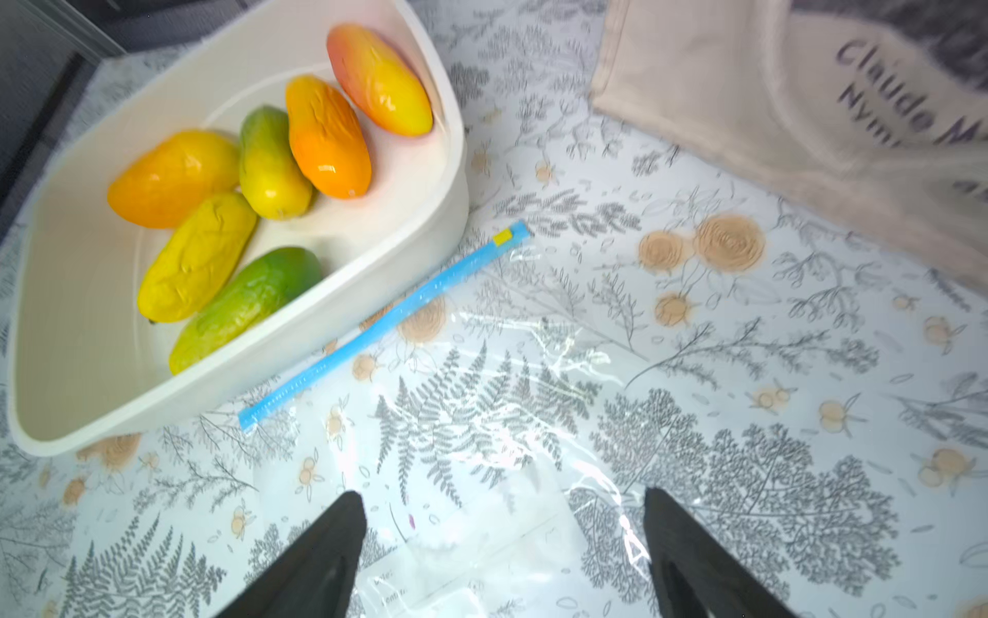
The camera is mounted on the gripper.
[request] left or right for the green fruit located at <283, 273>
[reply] left
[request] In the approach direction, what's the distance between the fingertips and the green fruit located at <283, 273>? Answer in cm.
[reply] ~18.1 cm
